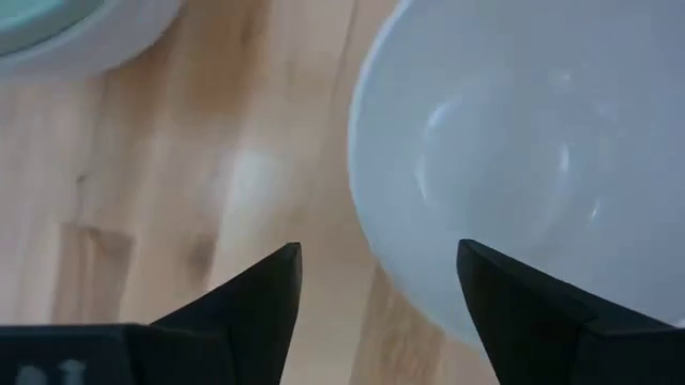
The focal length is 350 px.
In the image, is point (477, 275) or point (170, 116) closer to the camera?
point (477, 275)

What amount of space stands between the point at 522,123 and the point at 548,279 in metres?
0.132

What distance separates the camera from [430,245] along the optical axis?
0.178 metres

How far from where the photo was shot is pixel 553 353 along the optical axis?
0.209 feet

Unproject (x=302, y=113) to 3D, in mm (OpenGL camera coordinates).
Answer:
(-24, 45, -188)

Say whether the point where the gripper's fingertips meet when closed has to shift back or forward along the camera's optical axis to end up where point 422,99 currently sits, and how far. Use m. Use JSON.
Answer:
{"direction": "forward", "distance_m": 0.061}

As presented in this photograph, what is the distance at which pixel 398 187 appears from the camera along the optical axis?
17.2 cm

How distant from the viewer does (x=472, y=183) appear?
186 millimetres

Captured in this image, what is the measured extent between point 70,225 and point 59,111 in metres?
0.061

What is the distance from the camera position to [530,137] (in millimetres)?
186

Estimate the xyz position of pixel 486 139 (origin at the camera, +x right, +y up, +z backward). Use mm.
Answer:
(75, 30, -185)

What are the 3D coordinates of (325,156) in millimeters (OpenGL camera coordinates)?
(-11, 21, -188)

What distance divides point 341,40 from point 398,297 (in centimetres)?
14.5

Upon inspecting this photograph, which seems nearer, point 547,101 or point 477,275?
point 477,275

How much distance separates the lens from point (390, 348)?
0.628ft

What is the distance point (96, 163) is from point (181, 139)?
0.047 m

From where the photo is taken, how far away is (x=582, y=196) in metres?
0.186

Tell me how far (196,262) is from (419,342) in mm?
130

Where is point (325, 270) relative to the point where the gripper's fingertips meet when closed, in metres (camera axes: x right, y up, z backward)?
(-0.021, -0.021, -0.080)

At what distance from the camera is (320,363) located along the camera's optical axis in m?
0.190

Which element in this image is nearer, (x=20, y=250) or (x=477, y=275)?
(x=477, y=275)

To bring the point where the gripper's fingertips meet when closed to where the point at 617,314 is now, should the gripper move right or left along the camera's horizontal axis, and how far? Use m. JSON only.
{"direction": "right", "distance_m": 0.038}

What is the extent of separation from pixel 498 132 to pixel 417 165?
0.048 meters

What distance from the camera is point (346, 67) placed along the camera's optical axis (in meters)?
0.188

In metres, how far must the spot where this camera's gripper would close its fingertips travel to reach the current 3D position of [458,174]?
0.096
